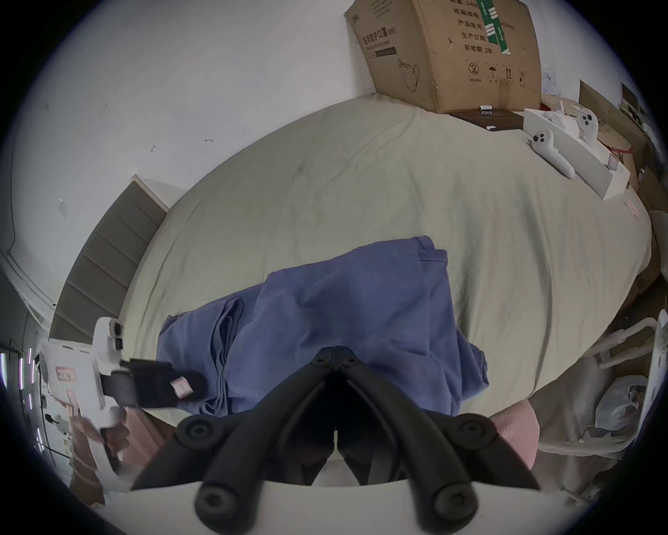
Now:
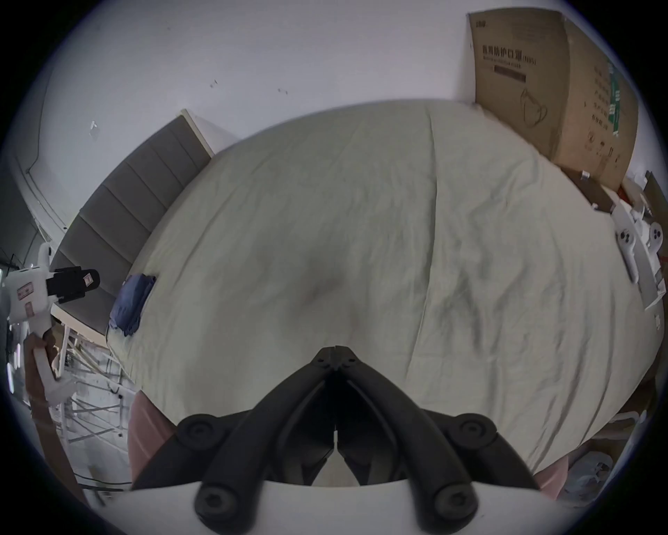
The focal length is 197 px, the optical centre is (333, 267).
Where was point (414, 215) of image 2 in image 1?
[272, 211]
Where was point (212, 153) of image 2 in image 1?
[167, 208]
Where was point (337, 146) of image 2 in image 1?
[242, 177]
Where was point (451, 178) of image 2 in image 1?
[310, 170]
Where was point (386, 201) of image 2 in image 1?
[257, 209]
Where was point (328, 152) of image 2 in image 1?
[235, 184]
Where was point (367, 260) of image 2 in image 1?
[236, 255]
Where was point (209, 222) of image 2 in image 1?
[163, 264]
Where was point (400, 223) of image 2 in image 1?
[261, 221]
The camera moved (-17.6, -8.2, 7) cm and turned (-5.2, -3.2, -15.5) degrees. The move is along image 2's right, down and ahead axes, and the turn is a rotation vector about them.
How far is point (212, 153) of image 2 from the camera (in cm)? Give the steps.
Same point in image 1: (167, 208)
Lens distortion: too large to triangulate
Estimated depth ≈ 94.4 cm
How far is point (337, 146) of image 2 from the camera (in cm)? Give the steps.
Same point in image 1: (242, 177)
Lens distortion: too large to triangulate
Estimated depth ≈ 45.2 cm
